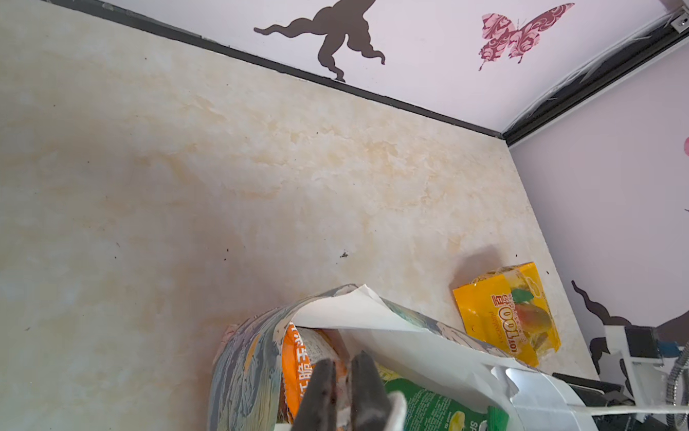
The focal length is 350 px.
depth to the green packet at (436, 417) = 29 centimeters
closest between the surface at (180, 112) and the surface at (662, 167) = the surface at (180, 112)
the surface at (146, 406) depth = 32 centimeters
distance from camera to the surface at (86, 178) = 35 centimeters
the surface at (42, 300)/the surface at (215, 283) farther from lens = the surface at (215, 283)
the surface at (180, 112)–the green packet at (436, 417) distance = 42 centimeters
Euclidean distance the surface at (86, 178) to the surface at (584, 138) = 96 centimeters
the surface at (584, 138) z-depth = 81 centimeters
